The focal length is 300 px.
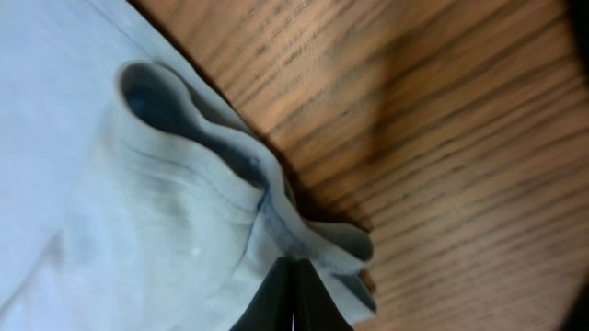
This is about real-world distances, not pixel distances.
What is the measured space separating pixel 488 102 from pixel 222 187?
0.297 feet

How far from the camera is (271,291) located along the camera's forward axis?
0.069 m

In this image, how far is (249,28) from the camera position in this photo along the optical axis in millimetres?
96

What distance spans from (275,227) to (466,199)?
67mm

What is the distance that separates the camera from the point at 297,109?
10.2 centimetres

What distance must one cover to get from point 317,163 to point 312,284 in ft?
0.149

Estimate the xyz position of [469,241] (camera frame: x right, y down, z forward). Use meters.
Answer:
(0.063, 0.027, 0.105)

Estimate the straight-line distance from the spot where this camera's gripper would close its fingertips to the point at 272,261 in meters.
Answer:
0.021

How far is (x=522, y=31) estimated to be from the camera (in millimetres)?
81

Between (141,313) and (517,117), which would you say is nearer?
(517,117)

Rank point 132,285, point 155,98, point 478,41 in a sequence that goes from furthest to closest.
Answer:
point 132,285
point 155,98
point 478,41

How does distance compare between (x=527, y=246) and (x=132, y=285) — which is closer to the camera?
(x=527, y=246)

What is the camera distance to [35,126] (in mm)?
127

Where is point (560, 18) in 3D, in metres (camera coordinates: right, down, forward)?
(0.071, -0.038, 0.078)

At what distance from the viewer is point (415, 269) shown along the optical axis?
0.114m

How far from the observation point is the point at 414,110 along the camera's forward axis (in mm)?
94

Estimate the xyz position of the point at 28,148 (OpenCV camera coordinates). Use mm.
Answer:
(-118, -7, 132)

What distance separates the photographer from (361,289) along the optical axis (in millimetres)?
119

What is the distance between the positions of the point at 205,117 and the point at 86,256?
0.333ft

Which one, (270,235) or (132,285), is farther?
(132,285)

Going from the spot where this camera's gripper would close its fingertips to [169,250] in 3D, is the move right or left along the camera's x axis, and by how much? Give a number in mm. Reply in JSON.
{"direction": "left", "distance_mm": 52}

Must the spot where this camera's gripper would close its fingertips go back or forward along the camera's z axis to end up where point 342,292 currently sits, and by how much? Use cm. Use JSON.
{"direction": "forward", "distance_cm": 2.2}

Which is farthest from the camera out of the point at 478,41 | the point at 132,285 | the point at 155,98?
the point at 132,285

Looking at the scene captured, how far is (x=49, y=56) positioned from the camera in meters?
0.113

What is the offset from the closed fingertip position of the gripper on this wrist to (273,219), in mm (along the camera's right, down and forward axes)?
(-6, -15, 15)

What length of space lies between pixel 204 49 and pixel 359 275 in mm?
103
